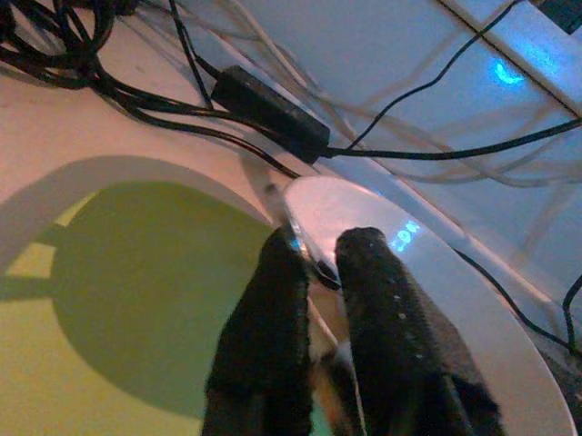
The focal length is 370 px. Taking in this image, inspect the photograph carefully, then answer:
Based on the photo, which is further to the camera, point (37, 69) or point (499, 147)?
point (499, 147)

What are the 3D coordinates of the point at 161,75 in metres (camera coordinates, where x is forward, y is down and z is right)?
(0.338, -0.134, -0.122)

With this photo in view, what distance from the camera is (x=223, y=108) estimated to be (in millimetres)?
370

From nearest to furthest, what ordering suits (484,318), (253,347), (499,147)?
(253,347) < (484,318) < (499,147)

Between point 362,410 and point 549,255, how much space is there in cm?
44.3

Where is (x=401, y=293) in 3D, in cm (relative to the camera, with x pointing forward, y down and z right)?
(6.9, 1.4, 2.0)

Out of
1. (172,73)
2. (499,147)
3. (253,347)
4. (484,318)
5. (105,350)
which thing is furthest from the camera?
(172,73)

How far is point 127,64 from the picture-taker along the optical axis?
317mm

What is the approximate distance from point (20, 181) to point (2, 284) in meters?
0.068

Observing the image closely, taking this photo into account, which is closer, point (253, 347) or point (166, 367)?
point (253, 347)

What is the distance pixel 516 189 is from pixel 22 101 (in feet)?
1.430

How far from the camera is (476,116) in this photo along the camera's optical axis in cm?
36.3

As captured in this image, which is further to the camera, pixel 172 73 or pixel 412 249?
pixel 172 73

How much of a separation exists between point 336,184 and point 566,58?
277 millimetres

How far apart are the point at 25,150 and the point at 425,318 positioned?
21.0 cm

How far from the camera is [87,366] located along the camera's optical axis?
12.5 cm

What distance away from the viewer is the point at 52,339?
0.123 metres

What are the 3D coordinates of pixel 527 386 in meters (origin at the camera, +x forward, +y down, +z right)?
(0.187, 0.086, 0.121)

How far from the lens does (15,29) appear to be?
223mm

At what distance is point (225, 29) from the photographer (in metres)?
0.400

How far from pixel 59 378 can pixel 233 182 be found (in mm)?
187

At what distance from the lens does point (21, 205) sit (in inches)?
6.32

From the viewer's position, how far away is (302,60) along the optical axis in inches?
15.51
